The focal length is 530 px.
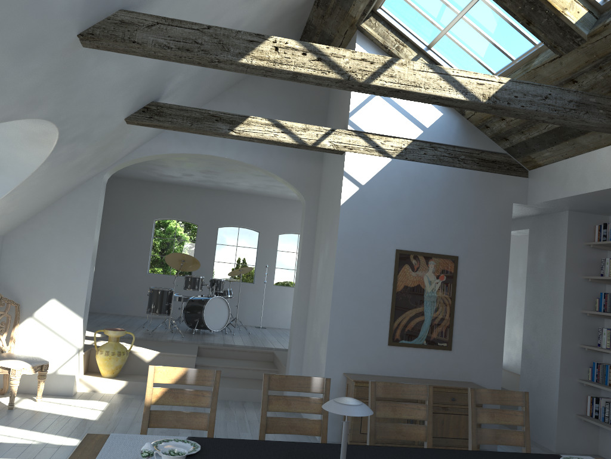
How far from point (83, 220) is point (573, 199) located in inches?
221

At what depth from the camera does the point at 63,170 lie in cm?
562

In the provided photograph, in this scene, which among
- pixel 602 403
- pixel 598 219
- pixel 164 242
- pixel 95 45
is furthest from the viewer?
pixel 164 242

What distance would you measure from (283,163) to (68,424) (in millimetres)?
3877

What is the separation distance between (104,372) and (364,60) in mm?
5156

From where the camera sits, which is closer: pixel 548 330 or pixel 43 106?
pixel 43 106

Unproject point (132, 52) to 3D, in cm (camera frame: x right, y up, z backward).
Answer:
(-120, 123, -368)

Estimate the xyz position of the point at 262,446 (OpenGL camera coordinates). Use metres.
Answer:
(-0.23, -1.16, -2.84)

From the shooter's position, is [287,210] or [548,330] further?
[287,210]

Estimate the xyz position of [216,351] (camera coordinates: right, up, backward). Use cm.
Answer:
(-139, -189, -823)

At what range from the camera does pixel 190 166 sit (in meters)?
9.47

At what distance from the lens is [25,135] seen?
4.76 m

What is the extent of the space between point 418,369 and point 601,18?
373 cm

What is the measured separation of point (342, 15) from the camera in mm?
5883

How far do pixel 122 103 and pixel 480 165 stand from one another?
3.93 metres

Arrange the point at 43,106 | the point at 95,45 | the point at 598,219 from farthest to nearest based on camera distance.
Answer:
the point at 598,219
the point at 43,106
the point at 95,45

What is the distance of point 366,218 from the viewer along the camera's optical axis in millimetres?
5796

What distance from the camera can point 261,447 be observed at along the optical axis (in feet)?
9.28

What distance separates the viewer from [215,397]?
3.44 metres

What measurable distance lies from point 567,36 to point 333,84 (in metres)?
1.93

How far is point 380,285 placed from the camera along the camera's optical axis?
577 centimetres

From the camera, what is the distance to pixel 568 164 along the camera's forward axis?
550cm
